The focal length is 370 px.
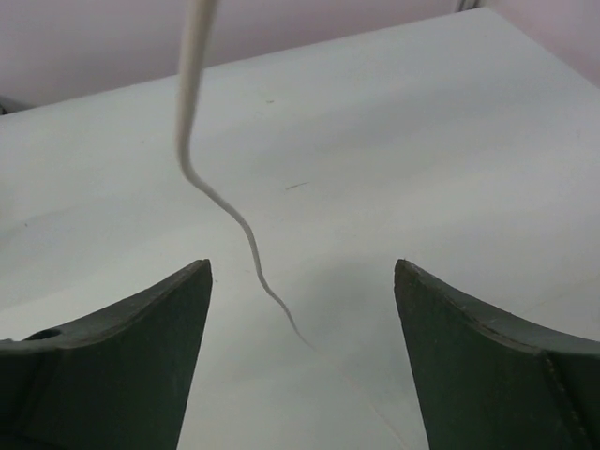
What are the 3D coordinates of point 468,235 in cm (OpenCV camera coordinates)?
(14.5, 0.7, 32.3)

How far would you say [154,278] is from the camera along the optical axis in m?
0.312

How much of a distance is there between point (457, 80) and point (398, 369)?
1.205ft

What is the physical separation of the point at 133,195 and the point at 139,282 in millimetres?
103

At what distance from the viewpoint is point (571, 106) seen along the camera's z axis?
0.418 meters

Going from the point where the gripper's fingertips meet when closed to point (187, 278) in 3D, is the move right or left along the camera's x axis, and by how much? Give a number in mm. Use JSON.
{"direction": "left", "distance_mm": 38}

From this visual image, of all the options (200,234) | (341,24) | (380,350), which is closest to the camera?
(380,350)

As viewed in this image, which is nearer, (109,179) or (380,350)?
(380,350)

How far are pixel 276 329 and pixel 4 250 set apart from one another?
0.268 m

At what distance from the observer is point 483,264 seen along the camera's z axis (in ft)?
1.004

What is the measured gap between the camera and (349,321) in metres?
0.283

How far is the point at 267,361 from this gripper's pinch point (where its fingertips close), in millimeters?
146

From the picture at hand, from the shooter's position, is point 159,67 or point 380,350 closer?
point 380,350

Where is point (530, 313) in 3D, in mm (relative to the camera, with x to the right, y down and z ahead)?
(174, 66, 280)

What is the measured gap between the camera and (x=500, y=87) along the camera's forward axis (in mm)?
443

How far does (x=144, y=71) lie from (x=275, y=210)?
342mm

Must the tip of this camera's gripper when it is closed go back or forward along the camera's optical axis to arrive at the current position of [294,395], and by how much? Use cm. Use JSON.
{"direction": "forward", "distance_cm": 10.5}

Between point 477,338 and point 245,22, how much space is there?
55.4 centimetres

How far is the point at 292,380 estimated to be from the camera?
0.260 metres

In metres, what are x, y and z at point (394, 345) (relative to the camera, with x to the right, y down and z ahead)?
(0.067, 0.087, 0.271)

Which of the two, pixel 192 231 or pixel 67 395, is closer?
pixel 67 395

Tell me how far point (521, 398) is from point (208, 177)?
0.352 metres

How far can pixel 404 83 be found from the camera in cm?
45.5

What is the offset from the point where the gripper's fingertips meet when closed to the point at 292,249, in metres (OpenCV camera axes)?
(-0.009, 0.003, 0.173)

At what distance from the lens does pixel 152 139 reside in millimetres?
416

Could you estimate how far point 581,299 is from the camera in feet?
0.934

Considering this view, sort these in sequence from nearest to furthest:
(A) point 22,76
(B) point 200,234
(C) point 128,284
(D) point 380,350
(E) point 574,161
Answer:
(D) point 380,350 → (C) point 128,284 → (B) point 200,234 → (E) point 574,161 → (A) point 22,76
